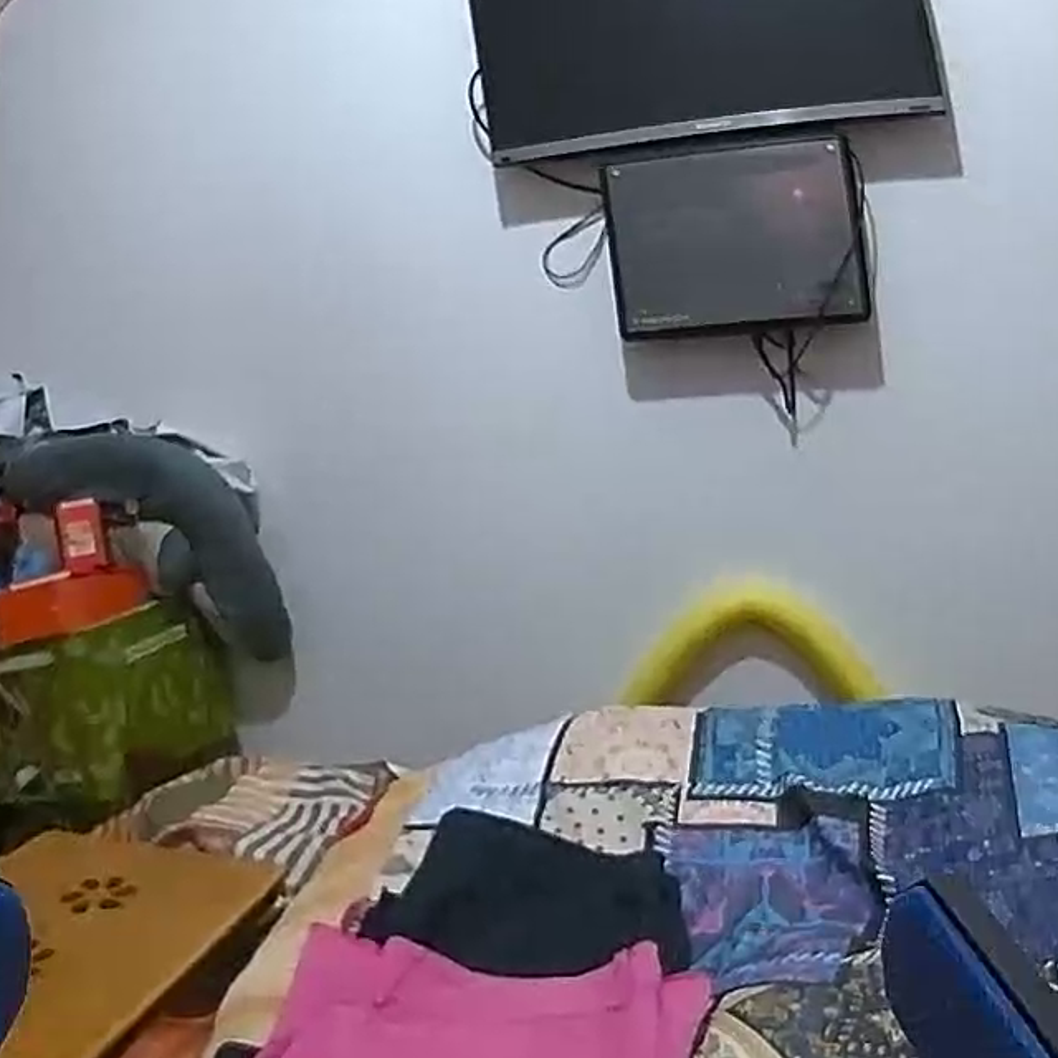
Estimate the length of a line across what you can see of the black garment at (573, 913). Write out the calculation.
Physical span: about 19.4 cm
Edge pixels: (410, 877), (687, 939)
Apparent span = sqrt((687 - 410)^2 + (939 - 877)^2) = 284 px
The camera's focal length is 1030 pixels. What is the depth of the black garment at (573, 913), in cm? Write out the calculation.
Depth = focal length * physical span / apparent span = 1030 * 19.4 / 284 = 70.4 cm
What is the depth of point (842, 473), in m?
1.522
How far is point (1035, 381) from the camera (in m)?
1.368
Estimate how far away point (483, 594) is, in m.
1.791
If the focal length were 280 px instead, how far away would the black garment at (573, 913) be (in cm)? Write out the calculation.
Depth = focal length * physical span / apparent span = 280 * 19.4 / 284 = 19.1 cm
